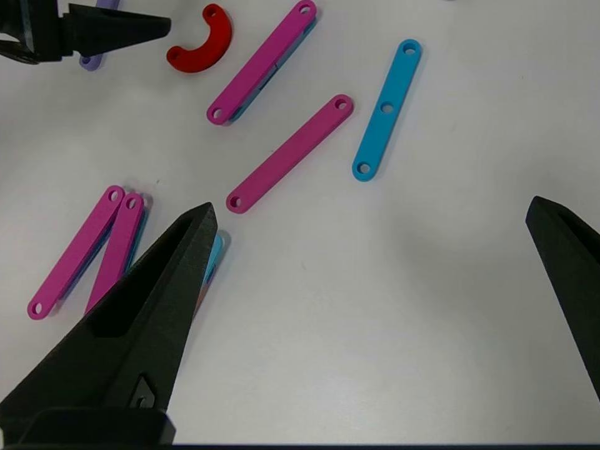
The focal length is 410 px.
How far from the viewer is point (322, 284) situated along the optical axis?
29.6 centimetres

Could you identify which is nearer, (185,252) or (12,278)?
(185,252)

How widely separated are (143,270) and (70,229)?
326 mm

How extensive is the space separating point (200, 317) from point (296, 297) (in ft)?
0.258

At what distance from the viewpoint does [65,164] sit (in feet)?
1.306

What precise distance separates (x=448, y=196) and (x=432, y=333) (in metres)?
0.096

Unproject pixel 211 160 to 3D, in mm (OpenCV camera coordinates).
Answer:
(-73, -54, 350)

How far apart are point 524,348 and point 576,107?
171mm

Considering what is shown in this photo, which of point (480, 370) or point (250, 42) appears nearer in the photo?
point (480, 370)

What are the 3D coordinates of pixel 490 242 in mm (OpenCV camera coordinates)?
(130, 12, 266)

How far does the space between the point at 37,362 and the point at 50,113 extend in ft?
0.760

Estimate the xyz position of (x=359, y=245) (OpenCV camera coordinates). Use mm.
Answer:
(44, 15, 294)

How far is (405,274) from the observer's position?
0.914ft

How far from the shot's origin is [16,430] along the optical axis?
0.223 ft

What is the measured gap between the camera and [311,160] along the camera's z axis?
0.321 m

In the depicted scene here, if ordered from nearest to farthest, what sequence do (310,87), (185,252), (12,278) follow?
(185,252) → (310,87) → (12,278)

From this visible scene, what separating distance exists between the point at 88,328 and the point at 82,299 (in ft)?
1.026

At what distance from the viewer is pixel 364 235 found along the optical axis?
294 millimetres

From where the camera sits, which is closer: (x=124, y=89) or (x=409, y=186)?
(x=409, y=186)

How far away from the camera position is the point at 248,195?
323mm

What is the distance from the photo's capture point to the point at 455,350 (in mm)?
257

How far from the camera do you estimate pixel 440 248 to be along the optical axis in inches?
10.83

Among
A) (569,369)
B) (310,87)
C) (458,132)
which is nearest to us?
(569,369)
